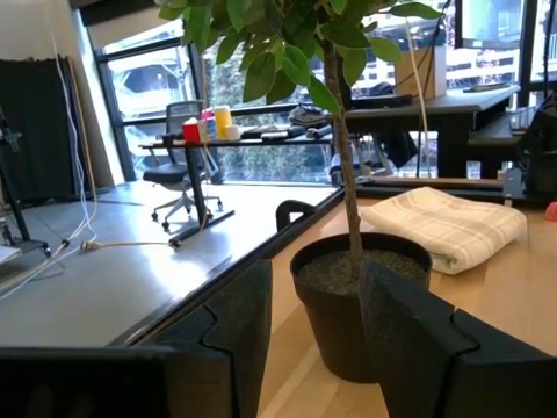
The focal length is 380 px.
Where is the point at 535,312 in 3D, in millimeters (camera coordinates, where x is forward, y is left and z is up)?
(376, -263, -106)

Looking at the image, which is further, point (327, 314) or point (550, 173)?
point (550, 173)

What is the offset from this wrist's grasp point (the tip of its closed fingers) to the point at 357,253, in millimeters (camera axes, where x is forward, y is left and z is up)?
(221, -58, -19)

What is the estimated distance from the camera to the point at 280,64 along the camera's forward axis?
221 millimetres

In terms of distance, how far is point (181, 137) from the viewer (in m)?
2.88

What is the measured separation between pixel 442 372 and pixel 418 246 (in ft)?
1.00

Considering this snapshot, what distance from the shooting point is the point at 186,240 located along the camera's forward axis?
2.92m

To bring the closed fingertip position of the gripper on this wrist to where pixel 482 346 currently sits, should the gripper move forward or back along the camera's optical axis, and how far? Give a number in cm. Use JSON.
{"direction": "back", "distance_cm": 5.0}

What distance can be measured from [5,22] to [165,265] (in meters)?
3.25

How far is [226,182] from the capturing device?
416.8 cm

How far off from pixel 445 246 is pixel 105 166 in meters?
4.58

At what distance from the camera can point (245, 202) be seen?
3.66 m

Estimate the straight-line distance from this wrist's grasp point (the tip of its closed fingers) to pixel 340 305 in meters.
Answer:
0.18

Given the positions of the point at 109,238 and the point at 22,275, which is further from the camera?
the point at 109,238

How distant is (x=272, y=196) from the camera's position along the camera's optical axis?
3.71 m

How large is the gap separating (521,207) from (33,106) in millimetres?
4590

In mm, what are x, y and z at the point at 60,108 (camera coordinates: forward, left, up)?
(4096, 2364, 1091)

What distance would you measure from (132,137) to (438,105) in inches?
161.48

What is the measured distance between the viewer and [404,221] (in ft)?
1.78

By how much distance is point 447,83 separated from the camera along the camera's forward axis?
55.09 inches

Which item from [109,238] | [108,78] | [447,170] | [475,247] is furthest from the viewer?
[108,78]

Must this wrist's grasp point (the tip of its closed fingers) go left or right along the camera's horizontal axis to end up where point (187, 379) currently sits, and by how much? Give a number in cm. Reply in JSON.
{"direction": "left", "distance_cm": 2.1}

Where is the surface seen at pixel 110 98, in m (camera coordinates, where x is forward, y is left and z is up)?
(4.415, 1.962, 1.298)

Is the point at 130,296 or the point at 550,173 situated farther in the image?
the point at 130,296

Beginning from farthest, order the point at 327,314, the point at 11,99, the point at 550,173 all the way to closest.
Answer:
the point at 11,99 → the point at 550,173 → the point at 327,314

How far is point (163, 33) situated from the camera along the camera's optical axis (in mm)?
3994

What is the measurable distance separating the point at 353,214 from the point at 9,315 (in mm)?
2523
